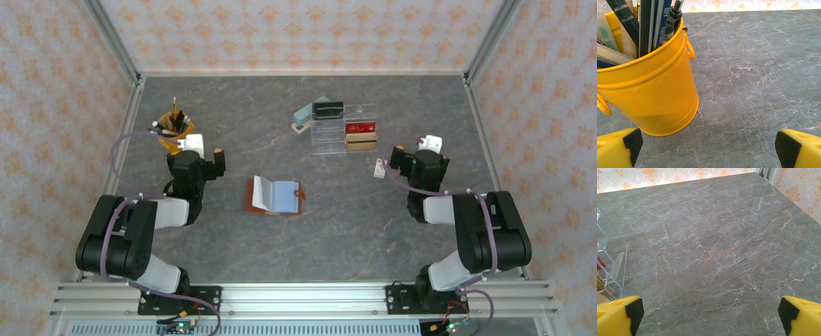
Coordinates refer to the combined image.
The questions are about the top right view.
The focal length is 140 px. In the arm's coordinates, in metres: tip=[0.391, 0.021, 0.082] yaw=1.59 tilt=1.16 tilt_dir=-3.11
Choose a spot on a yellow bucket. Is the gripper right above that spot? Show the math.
Yellow bucket: pixel (649, 88)
Spot straight below the gripper: (712, 159)
Offset right in the picture: about -0.044 m
Offset up in the picture: about 0.031 m
Picture right, in the arm's axes = (cos(yaw), sin(yaw)) = (cos(1.59), sin(1.59)) = (-0.019, 1.000)
Picture up, in the arm's axes = (-sin(yaw), cos(yaw)) = (-1.000, -0.019)
Move = offset right * picture right + offset up * picture up = -0.044 * (-0.019, 1.000) + 0.031 * (-1.000, -0.019) = (-0.030, -0.045) m
Goal = tip + move = (0.391, 0.021) + (-0.030, -0.045) = (0.361, -0.024) m
Length of the move = sqrt((-0.030)^2 + (-0.045)^2) = 0.054 m
Lined up (within 0.02 m)? 0.054 >= 0.02, so no
